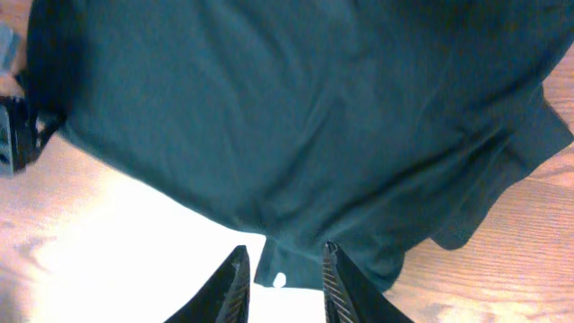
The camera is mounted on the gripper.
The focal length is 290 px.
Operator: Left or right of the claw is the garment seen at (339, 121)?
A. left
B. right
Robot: B
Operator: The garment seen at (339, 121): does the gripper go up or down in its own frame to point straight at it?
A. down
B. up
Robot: A
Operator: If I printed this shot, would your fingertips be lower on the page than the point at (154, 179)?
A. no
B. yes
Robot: B
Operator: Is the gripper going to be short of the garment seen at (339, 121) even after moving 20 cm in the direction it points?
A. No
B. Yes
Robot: B
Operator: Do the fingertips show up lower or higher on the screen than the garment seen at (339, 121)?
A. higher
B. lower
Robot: B
